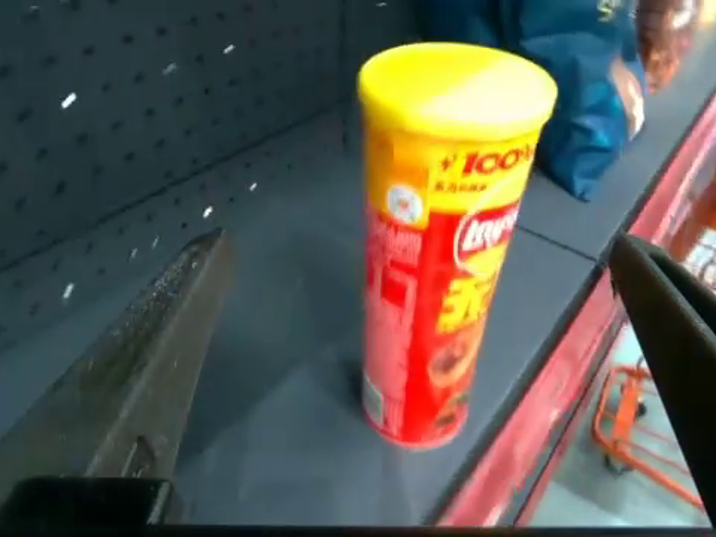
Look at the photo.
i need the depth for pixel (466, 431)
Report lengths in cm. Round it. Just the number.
29
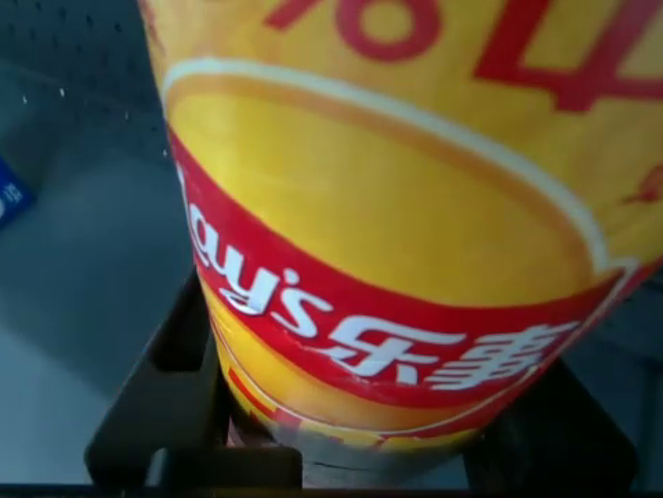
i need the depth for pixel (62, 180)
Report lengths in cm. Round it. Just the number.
38
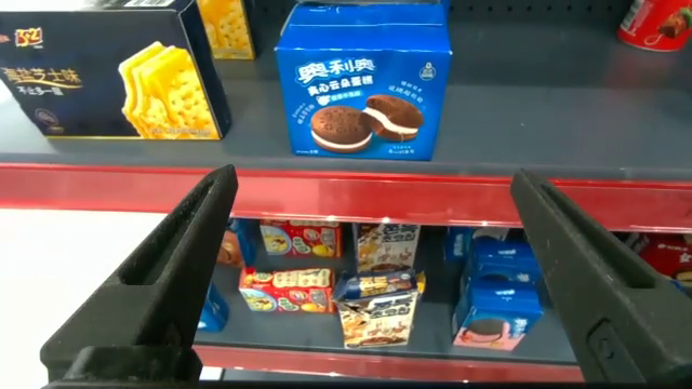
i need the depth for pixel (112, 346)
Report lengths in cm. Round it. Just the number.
6
